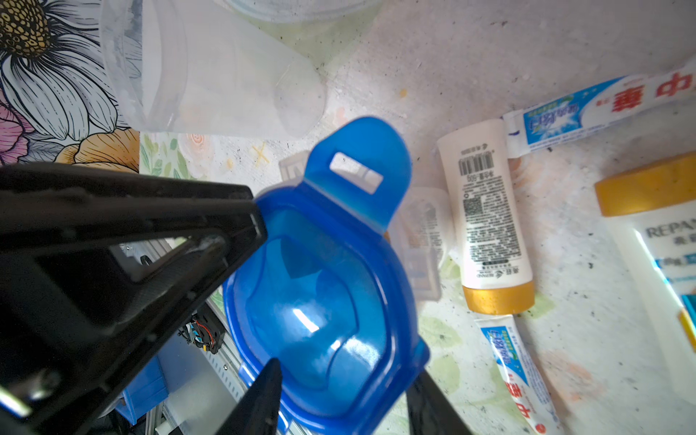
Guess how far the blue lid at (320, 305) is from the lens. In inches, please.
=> 3.8
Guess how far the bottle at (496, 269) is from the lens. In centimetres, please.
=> 16.1
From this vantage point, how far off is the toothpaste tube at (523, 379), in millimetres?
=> 175
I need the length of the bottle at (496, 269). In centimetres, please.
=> 12.0
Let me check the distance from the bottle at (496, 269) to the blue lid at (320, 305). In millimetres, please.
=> 128
